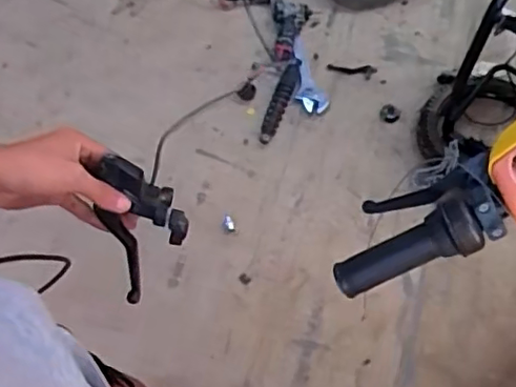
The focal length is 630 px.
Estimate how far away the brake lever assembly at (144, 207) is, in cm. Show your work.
Edge pixels: (83, 161), (137, 303)
Real size ≈ 15.2 cm
Size in pixels = √((137 - 83)² + (303 - 161)²) = 152 px
Depth = focal length · real size / size in pixels = 630 · 15.2 / 152 = 63.0 cm
